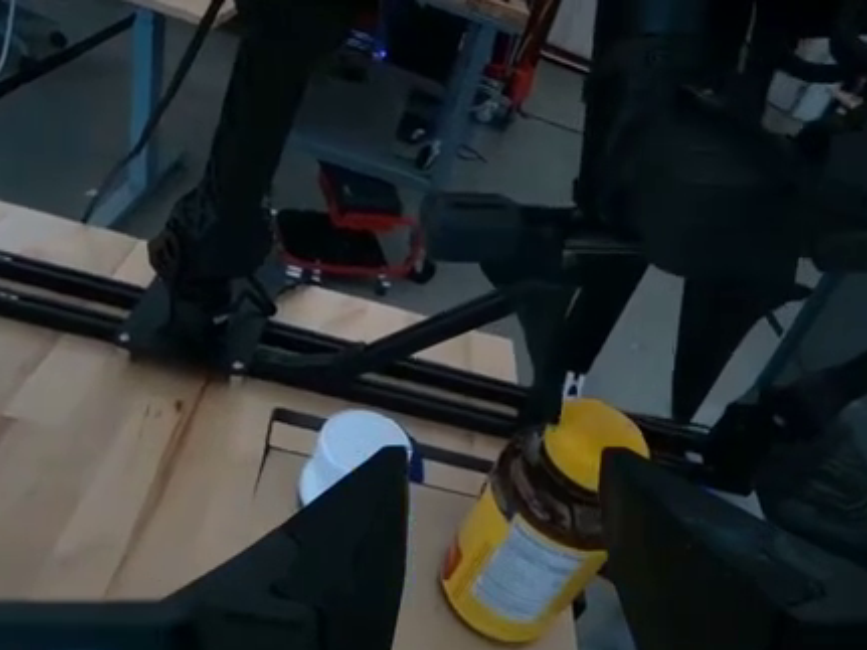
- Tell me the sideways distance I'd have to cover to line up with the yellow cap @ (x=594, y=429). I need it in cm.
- 5.5cm to the right
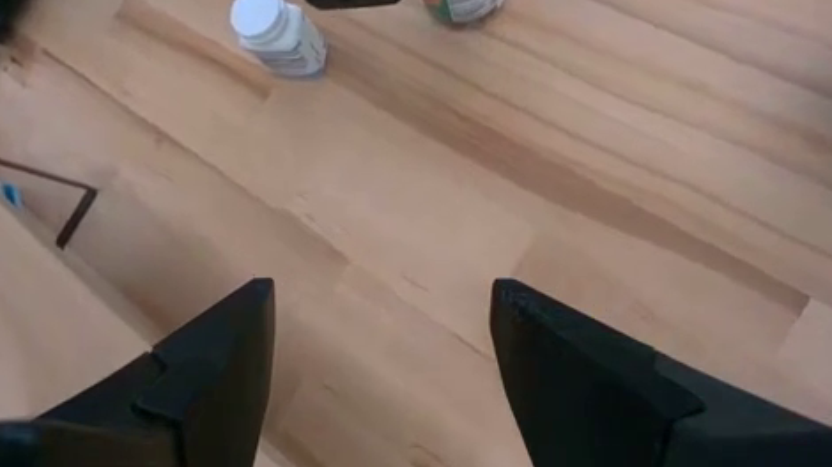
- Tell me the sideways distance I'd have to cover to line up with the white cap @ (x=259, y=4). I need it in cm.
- 6.6cm to the left
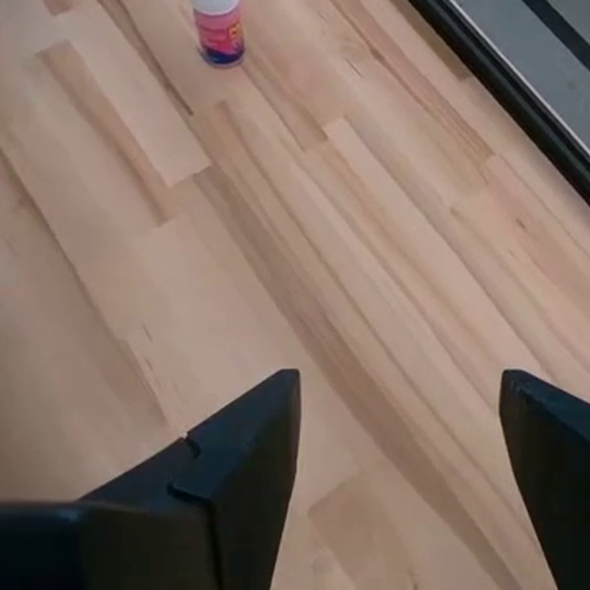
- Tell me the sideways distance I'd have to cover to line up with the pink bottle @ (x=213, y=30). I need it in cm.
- 12.9cm to the left
